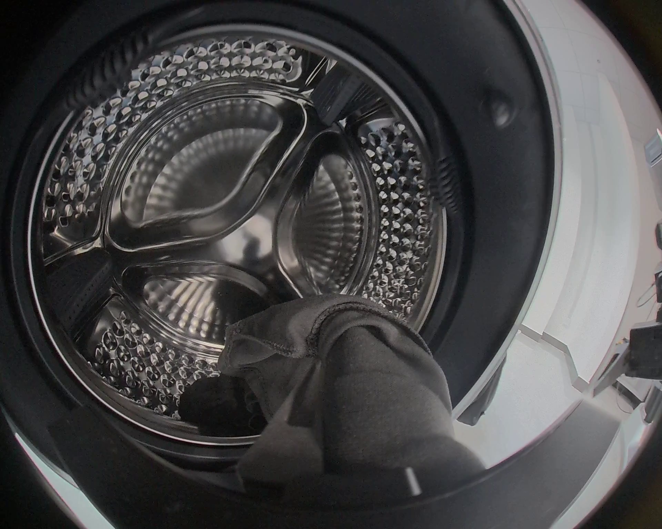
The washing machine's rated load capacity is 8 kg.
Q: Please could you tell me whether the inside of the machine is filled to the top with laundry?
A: No, it is mostly empty.
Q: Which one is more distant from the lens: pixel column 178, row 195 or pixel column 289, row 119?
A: That would be pixel column 289, row 119.
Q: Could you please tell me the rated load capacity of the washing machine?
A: 8 kg
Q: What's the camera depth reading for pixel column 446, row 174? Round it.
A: 4 inches from the camera.
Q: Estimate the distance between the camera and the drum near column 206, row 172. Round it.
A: Somewhere near 8 inches.
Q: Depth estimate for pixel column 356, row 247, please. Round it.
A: Roughly 15 inches from the viewpoint.
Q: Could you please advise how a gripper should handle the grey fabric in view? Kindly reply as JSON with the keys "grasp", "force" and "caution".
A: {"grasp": "pinch a loose fold of the fabric", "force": "gentle but firm enough to prevent slipping", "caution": "move slowly so the fabric does not snag on the rim of the opening"}
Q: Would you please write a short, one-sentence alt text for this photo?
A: Dark grey fabric lies at the opening of a washing machine with a shiny metal interior.
